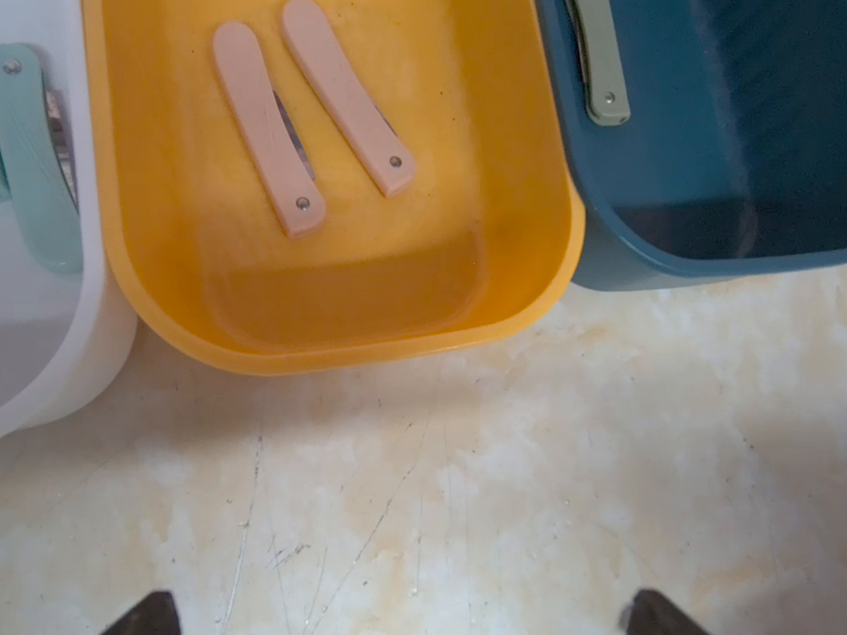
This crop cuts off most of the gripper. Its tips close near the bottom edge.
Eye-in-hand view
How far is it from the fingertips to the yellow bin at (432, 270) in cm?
around 15.7 centimetres
